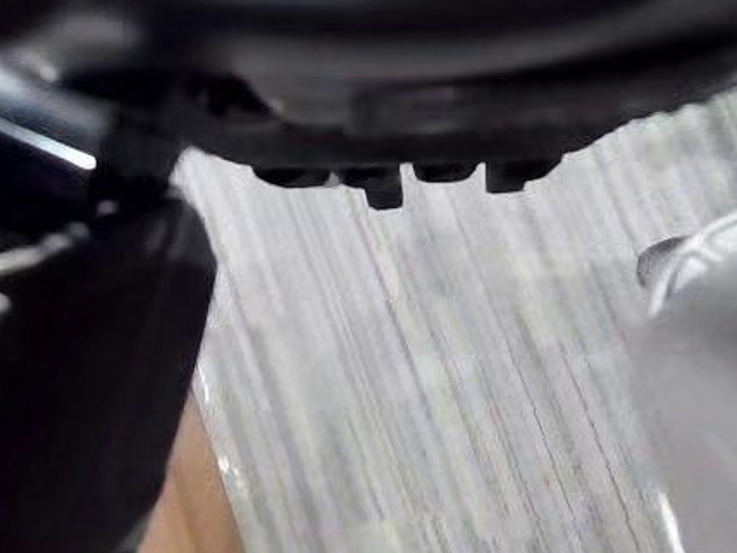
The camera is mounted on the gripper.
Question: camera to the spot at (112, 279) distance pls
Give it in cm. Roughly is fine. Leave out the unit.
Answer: 5

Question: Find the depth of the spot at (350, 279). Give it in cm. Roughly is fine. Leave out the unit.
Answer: 82

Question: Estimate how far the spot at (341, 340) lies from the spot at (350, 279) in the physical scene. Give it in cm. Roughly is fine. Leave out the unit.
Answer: 10

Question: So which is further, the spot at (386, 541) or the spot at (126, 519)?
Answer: spot at (386, 541)

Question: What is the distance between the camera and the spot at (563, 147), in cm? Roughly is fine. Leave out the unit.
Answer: 7

